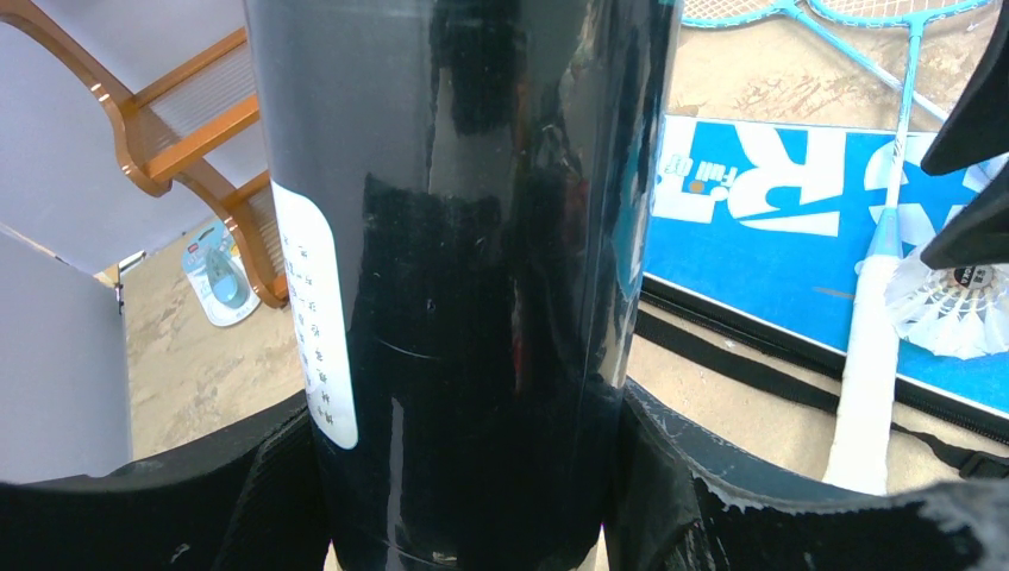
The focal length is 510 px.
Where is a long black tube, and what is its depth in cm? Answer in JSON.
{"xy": [461, 112], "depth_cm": 6.1}
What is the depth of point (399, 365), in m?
0.08
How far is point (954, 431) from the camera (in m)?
0.30
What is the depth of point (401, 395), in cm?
7.7
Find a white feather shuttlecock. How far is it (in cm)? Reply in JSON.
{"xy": [947, 303], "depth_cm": 30.7}
